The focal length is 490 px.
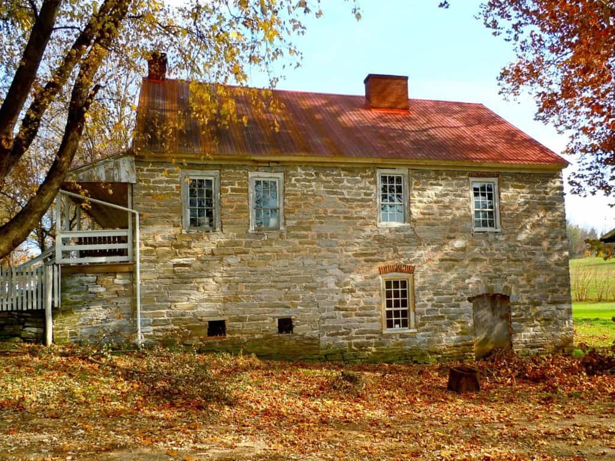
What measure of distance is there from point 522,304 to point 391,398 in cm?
713

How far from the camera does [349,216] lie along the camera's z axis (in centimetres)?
1377

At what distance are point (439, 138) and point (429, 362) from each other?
6980 mm

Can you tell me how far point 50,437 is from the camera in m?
6.71

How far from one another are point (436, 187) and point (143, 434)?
10630mm

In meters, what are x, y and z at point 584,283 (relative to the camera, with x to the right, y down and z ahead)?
(16.94, 3.25, 30.17)

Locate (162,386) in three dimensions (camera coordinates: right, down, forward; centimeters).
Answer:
(-268, 289, 913)

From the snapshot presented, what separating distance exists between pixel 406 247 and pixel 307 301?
3.27 meters

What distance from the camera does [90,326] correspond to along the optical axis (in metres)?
12.0

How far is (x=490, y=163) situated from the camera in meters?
14.8

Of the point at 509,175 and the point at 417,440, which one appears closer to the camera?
the point at 417,440

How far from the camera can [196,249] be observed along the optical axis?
41.4 feet

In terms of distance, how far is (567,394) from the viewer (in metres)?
10.2

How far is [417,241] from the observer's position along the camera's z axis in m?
14.2

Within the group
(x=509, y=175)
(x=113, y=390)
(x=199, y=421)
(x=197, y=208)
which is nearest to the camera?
(x=199, y=421)

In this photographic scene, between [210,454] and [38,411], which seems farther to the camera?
[38,411]

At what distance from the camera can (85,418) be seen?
7609 mm

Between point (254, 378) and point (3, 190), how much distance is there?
14.7 meters

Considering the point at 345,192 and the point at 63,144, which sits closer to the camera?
the point at 63,144

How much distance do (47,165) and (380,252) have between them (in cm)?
1597

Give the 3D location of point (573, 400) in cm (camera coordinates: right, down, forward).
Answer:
(525, 335, 976)

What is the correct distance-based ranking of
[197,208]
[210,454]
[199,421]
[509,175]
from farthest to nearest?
[509,175]
[197,208]
[199,421]
[210,454]

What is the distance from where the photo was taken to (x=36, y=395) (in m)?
8.45
